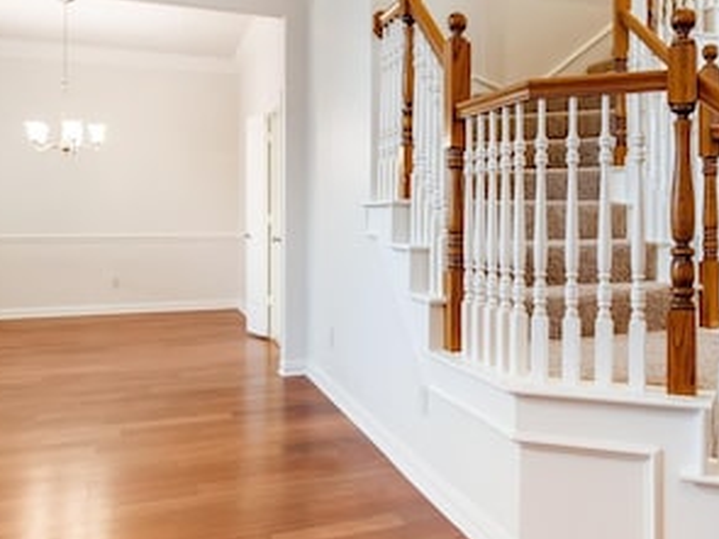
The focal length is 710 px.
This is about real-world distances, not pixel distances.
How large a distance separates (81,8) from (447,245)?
17.7ft

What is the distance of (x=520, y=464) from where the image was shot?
84.5 inches

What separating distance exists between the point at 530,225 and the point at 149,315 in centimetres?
594

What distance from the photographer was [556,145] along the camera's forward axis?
3.55 metres

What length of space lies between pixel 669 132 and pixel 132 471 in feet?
9.17

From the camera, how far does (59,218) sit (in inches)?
326

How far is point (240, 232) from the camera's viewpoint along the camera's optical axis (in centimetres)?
871

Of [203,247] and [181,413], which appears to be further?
[203,247]

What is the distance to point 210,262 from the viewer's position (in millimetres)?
8690

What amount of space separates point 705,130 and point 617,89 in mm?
980

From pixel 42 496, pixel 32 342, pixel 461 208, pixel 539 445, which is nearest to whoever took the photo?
pixel 539 445

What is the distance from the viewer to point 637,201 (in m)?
1.89

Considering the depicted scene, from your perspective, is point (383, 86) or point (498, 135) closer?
point (498, 135)

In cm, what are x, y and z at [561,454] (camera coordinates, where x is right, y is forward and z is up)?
(60, 207, -55)

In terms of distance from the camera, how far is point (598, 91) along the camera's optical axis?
196cm

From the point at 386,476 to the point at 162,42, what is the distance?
20.0 feet

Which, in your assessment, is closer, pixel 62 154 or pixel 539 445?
pixel 539 445

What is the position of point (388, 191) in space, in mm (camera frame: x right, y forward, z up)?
(151, 3312, 364)

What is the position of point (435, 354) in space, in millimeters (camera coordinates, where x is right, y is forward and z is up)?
(296, 2692, -315)

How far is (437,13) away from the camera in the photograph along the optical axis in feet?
12.9

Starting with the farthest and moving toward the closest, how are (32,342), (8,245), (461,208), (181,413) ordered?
(8,245) → (32,342) → (181,413) → (461,208)

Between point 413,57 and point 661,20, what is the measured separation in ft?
7.68

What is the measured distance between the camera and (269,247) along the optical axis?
6.42 meters
